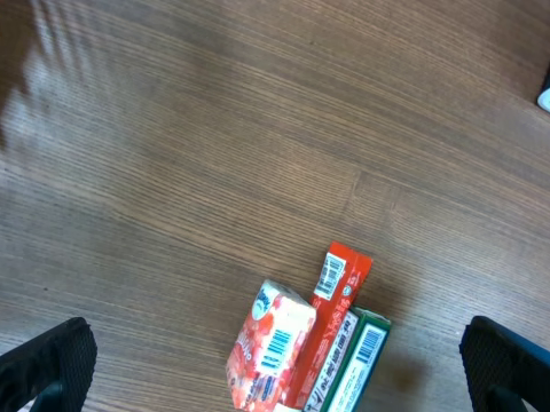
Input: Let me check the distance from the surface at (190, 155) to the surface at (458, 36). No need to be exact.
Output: roughly 0.24 m
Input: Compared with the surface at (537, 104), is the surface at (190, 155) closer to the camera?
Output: yep
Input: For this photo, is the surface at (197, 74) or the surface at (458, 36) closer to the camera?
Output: That's the surface at (197, 74).
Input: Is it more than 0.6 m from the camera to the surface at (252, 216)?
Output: nope
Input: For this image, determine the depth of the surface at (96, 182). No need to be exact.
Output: The surface at (96, 182) sits about 0.25 m away.
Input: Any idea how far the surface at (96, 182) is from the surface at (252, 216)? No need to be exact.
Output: Straight line: 0.11 m.
